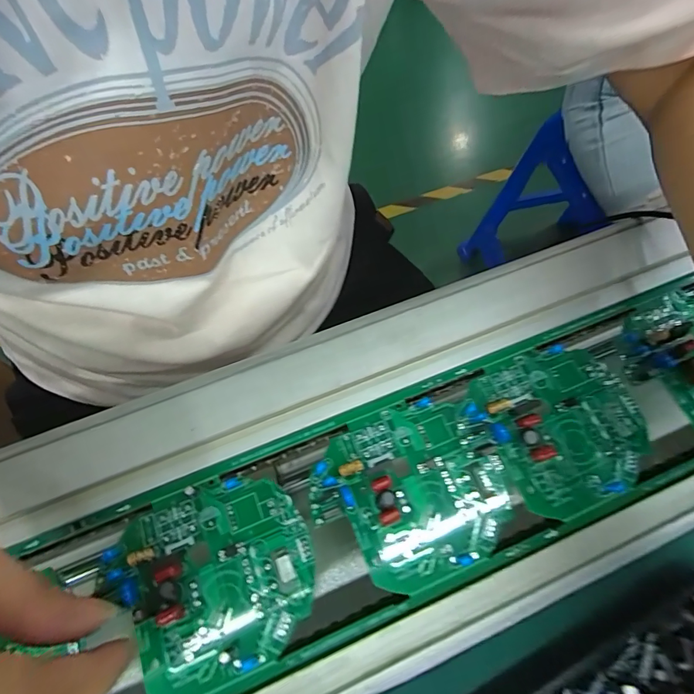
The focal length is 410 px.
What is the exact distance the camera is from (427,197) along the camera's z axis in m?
1.32

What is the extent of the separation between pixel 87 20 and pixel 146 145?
1.58 inches

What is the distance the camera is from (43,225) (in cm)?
17.9

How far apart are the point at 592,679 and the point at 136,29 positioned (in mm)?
276

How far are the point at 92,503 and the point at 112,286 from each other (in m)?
0.12

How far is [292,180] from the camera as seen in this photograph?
226 mm

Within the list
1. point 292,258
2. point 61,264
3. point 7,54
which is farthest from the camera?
point 292,258

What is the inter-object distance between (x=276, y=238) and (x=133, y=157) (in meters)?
0.10

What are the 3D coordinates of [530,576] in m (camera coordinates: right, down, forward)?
(0.083, 0.104, 0.183)

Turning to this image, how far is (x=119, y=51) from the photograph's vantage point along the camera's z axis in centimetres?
14.2

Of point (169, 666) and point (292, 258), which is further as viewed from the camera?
point (292, 258)

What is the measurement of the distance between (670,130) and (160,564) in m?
0.32

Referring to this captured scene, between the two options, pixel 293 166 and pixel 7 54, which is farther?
pixel 293 166

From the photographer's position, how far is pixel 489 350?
234 mm

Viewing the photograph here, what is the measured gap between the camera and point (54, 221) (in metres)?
0.18

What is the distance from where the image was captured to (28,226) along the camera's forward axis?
177 millimetres

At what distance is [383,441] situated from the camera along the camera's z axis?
0.705 ft

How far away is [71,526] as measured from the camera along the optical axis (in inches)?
7.88

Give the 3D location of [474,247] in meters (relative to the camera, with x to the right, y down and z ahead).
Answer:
(0.335, -0.261, 1.067)

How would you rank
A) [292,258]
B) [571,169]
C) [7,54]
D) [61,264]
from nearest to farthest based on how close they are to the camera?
1. [7,54]
2. [61,264]
3. [292,258]
4. [571,169]

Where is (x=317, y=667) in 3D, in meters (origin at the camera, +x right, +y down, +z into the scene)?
(-0.012, 0.134, 0.169)

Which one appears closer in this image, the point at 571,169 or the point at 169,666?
the point at 169,666

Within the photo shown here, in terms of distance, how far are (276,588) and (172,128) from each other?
0.20 m
